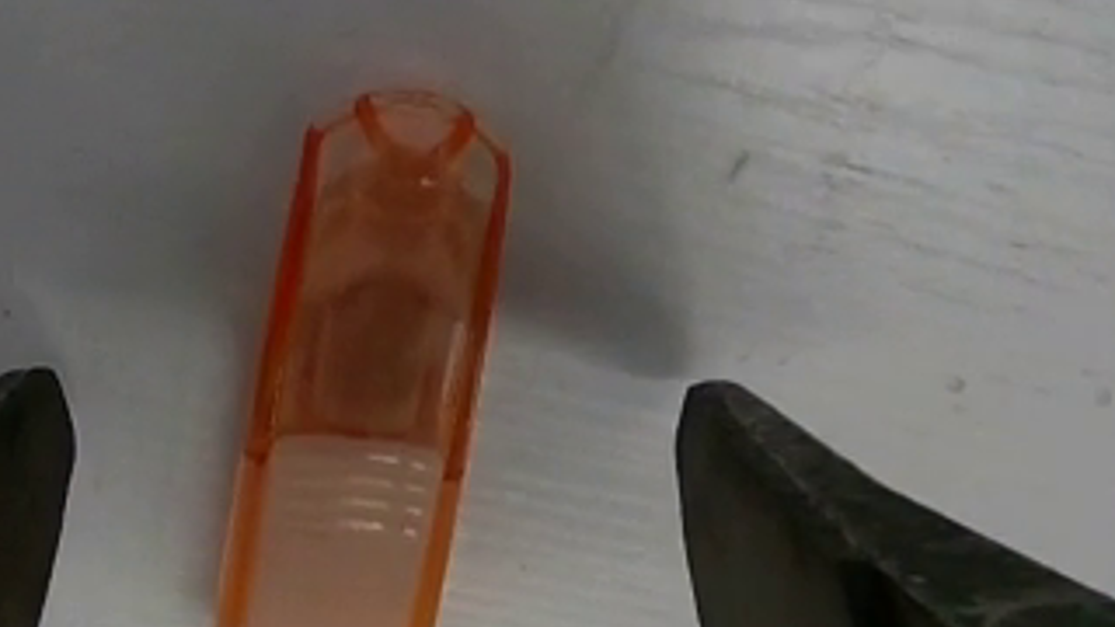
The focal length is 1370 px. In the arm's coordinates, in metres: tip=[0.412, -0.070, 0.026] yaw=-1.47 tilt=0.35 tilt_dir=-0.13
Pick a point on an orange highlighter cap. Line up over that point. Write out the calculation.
Orange highlighter cap: at (385, 290)
Going straight down, the gripper lands at: (367, 407)
Error right in the picture ≈ 0.002 m
Error up in the picture ≈ 0.018 m
Picture right, in the arm's axes = (cos(yaw), sin(yaw)) = (cos(-1.47), sin(-1.47)) = (0.101, -0.995)
Picture up, in the arm's axes = (-sin(yaw), cos(yaw)) = (0.995, 0.101)
Move = error right · picture right + error up · picture up = 0.002 · (0.101, -0.995) + 0.018 · (0.995, 0.101) = (0.018, 0.000) m
New position = tip + move = (0.412, -0.070) + (0.018, 0.000) = (0.430, -0.070) m
Distance to move = √(0.018² + 0.000²) = 0.018 m
Lined up before the move (within 0.02 m)? 0.018 < 0.02, so yes
